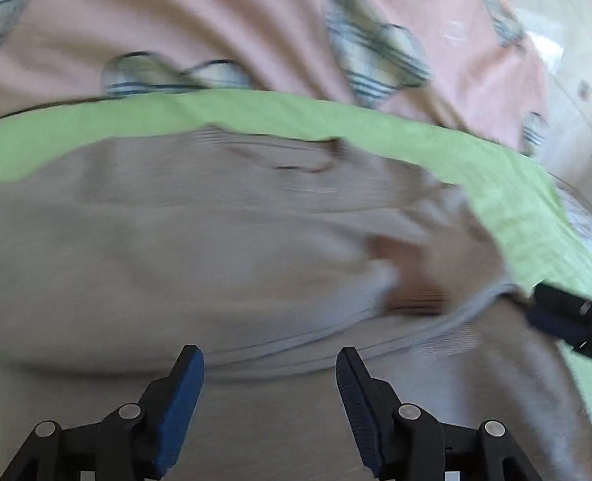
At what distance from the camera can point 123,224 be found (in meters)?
0.197

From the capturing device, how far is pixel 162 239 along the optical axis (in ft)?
0.649

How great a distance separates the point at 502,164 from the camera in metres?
0.544

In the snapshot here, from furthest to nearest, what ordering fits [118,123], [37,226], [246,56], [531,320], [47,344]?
1. [246,56]
2. [118,123]
3. [531,320]
4. [37,226]
5. [47,344]

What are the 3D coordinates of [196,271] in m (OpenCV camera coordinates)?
(-0.062, 0.019, 0.184)

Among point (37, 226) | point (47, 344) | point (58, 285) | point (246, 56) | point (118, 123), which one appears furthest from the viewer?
point (246, 56)

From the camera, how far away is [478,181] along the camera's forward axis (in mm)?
453

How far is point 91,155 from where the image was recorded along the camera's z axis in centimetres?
22.7

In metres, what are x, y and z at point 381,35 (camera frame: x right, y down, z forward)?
(0.136, -0.316, 0.380)

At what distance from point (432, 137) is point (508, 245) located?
0.782 feet

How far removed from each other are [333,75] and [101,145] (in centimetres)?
33.7

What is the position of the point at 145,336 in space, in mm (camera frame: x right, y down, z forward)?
(-77, 48, 137)

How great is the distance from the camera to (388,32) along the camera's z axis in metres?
0.377

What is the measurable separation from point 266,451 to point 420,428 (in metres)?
0.103

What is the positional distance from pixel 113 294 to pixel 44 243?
8.4cm

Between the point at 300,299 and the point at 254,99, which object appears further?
the point at 254,99

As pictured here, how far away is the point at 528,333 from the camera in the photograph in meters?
0.232

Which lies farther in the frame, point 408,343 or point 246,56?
point 246,56

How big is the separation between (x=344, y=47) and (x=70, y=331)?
468 millimetres

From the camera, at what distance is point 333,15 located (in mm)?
347

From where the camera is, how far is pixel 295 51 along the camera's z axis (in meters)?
0.371

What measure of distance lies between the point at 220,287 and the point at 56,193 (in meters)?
0.169

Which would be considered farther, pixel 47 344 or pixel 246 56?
pixel 246 56
